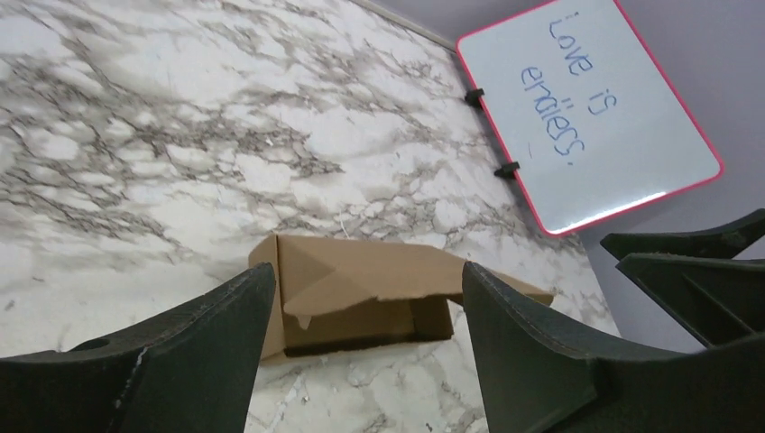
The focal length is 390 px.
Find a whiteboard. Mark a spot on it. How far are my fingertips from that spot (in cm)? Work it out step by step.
Where the fingertips would meet: at (367, 270), depth ≈ 14.9 cm
Whiteboard: at (603, 140), depth ≈ 64.9 cm
Forward = object depth - fingertip depth = 64.9 - 14.9 = 50.0 cm
Right of the fingertips ≈ 37.1 cm
Down from the fingertips ≈ -15.4 cm
Total distance = √(forward² + right² + down²) = √(50.0² + 37.1² + (-15.4)²) = 64.1 cm
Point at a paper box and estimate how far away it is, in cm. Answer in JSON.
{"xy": [364, 290], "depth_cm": 21.8}
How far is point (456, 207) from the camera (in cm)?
56.4
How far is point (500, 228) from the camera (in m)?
0.61
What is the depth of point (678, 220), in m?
0.70
